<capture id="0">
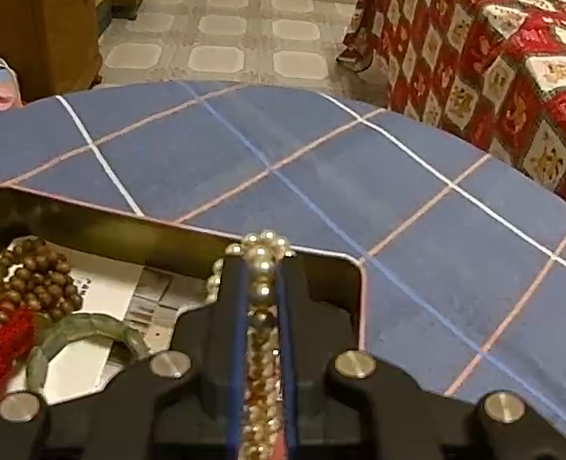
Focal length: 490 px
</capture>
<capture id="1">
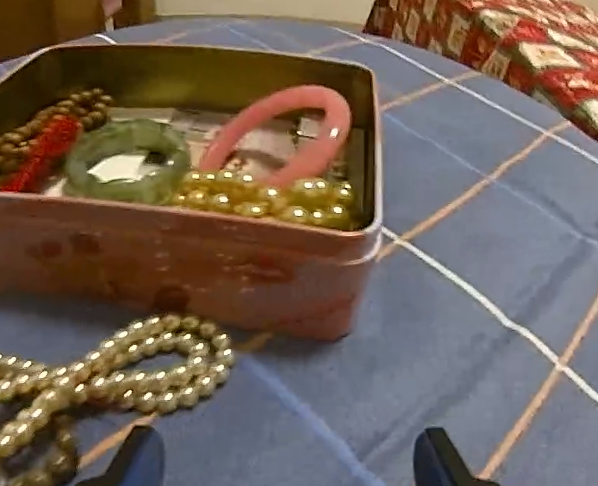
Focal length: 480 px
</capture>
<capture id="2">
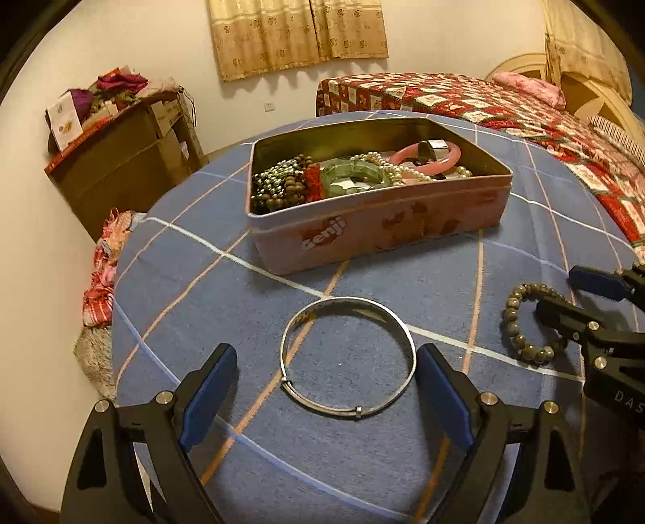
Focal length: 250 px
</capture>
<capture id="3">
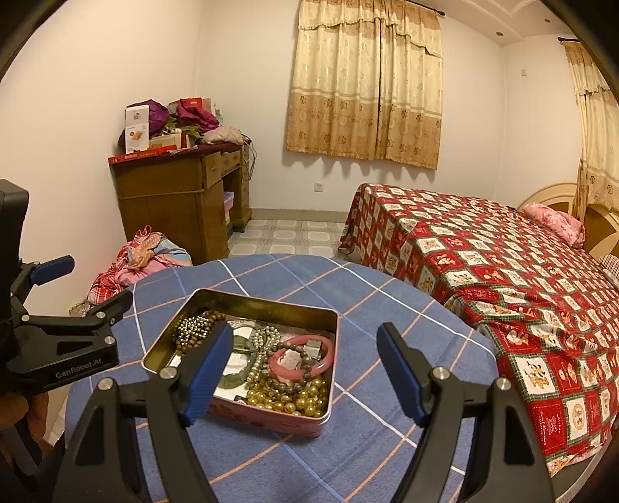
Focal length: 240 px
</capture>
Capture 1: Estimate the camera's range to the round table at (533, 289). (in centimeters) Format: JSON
{"estimate_cm": 20.0}
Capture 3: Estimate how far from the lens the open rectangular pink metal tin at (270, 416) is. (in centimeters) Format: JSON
{"estimate_cm": 17.7}
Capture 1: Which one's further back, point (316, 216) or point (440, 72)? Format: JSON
{"estimate": "point (440, 72)"}
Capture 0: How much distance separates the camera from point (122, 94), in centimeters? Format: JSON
{"estimate_cm": 36.1}
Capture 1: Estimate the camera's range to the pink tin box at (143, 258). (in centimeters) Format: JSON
{"estimate_cm": 15.4}
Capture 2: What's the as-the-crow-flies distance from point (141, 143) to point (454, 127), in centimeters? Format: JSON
{"estimate_cm": 110.8}
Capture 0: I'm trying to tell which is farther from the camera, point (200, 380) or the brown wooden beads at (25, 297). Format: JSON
{"estimate": "brown wooden beads at (25, 297)"}
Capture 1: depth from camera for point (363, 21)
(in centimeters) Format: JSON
{"estimate_cm": 220.5}
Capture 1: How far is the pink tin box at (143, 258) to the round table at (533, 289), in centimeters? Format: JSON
{"estimate_cm": 16.6}
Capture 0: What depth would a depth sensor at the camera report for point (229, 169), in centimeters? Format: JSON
{"estimate_cm": 32.7}
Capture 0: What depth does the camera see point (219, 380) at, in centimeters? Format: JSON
{"estimate_cm": 8.1}
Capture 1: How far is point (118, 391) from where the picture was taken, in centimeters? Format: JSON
{"estimate_cm": 13.8}
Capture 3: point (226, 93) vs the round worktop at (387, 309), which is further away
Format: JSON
{"estimate": "point (226, 93)"}
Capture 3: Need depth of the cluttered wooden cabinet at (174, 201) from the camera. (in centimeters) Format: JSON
{"estimate_cm": 108.6}
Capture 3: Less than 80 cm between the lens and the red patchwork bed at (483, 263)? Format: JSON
{"estimate": true}
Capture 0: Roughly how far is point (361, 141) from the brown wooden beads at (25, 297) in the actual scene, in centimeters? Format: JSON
{"estimate_cm": 25.3}
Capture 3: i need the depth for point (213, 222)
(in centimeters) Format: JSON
{"estimate_cm": 130.2}
